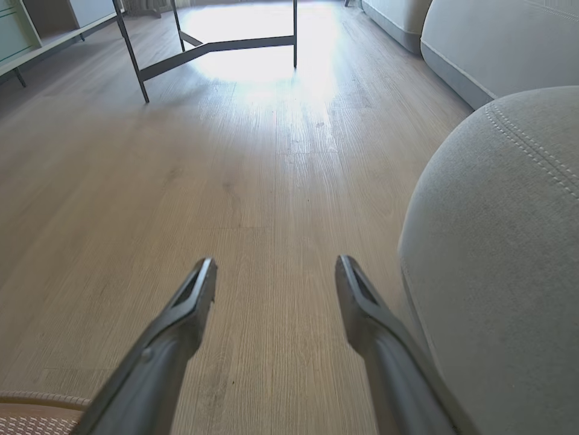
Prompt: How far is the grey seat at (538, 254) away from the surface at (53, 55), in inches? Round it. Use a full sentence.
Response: Taking depth into account, the grey seat at (538, 254) and the surface at (53, 55) are 98 in apart.

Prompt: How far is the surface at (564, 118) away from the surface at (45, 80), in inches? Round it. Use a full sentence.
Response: Taking depth into account, the surface at (564, 118) and the surface at (45, 80) are 78 in apart.

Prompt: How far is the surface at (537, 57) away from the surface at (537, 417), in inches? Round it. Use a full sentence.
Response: Taking depth into account, the surface at (537, 57) and the surface at (537, 417) are 30 in apart.

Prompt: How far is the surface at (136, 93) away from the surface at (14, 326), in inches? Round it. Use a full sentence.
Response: Taking depth into account, the surface at (136, 93) and the surface at (14, 326) are 40 in apart.

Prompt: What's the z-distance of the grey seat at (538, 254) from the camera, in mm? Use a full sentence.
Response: The distance from the camera to the grey seat at (538, 254) is 200 mm.

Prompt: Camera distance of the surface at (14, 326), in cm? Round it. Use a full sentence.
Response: The distance from the camera to the surface at (14, 326) is 48 cm.

